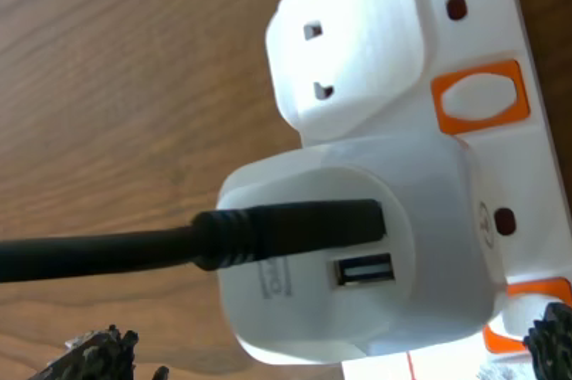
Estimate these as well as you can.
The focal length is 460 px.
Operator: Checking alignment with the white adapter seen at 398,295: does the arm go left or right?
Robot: The white adapter seen at 398,295? right.
